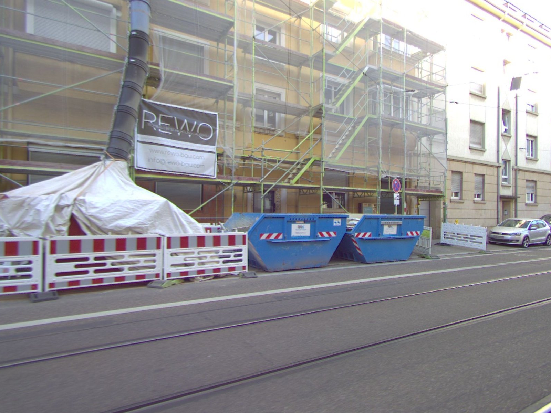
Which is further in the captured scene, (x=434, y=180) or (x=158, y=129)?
(x=434, y=180)

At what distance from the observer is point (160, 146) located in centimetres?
973

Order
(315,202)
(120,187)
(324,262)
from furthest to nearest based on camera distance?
1. (315,202)
2. (324,262)
3. (120,187)

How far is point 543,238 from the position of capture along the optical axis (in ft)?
60.2

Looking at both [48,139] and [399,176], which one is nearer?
[48,139]

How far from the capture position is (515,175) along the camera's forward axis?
80.0 feet

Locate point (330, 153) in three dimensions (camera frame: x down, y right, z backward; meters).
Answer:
(-2.01, 2.15, -13.41)

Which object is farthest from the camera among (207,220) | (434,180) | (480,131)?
(480,131)

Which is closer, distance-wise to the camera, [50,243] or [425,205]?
[50,243]

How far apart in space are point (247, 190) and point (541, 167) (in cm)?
2535

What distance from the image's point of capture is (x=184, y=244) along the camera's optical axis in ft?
24.9

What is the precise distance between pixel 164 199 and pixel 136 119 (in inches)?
124

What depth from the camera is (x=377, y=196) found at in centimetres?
1737

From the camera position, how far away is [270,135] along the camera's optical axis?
46.0ft

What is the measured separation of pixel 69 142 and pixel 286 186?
7.92 meters

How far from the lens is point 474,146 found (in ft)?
71.2

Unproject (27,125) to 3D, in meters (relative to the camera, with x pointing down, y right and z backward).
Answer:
(-2.23, -7.08, -9.65)

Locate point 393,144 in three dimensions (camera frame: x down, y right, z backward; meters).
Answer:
(-2.91, 5.76, -16.66)

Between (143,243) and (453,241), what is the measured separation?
14.9 metres

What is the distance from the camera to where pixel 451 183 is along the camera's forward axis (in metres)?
20.7

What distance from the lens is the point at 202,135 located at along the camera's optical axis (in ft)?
34.2

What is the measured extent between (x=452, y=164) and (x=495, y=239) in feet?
16.6

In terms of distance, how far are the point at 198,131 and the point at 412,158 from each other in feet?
41.8
